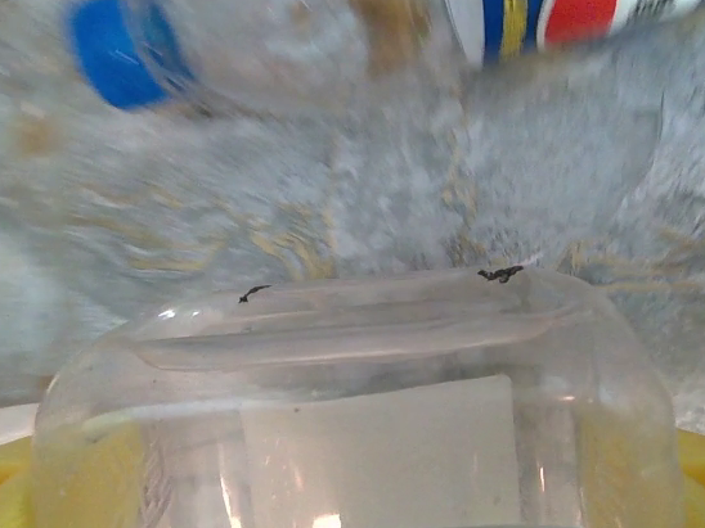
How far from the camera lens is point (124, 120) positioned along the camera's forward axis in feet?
0.540

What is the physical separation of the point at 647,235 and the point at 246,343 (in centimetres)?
11.9

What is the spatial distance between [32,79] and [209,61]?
0.065m

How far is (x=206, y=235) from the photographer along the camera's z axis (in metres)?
0.161

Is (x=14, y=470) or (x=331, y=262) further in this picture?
(x=331, y=262)

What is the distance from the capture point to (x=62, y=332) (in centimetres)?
16.9

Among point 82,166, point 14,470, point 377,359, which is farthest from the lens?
point 82,166

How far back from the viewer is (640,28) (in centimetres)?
14.0

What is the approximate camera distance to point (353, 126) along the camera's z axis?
0.503 ft

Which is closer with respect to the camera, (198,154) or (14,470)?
(14,470)

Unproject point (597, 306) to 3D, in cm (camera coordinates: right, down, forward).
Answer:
(7.0, 1.2, 14.3)

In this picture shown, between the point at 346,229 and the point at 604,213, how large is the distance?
0.245 ft

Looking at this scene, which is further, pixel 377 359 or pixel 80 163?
pixel 80 163

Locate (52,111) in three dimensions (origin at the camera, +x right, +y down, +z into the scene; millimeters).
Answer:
(-103, -52, 168)

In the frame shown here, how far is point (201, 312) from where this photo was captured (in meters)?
0.161

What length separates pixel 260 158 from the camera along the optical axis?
0.518ft

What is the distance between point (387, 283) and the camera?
0.152m

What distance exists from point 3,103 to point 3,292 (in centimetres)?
6.6

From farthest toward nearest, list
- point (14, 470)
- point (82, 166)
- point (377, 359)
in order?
1. point (82, 166)
2. point (377, 359)
3. point (14, 470)

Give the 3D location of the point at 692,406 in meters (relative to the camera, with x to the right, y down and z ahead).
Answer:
(0.095, 0.040, 0.140)

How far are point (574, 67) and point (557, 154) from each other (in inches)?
1.02

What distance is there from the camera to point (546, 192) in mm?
145

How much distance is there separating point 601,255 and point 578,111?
42 millimetres
